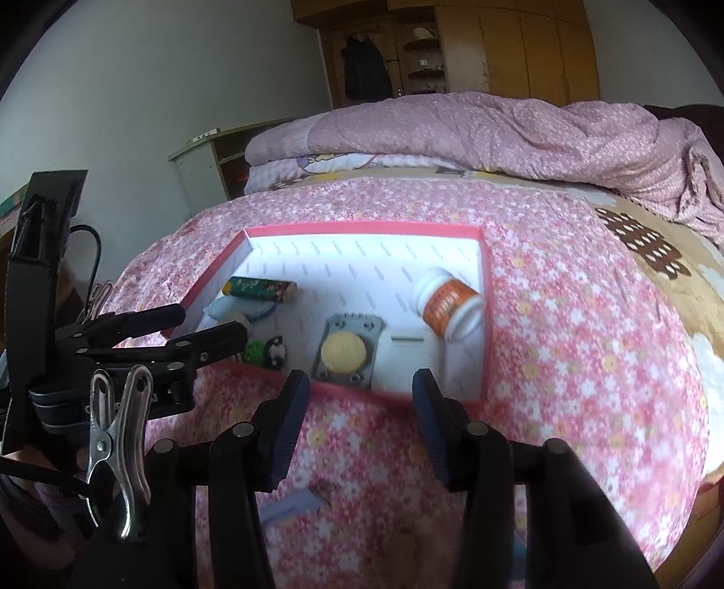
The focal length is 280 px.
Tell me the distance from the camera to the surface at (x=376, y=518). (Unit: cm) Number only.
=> 13
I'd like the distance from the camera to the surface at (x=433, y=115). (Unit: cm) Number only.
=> 62
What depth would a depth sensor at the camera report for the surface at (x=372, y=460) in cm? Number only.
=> 15
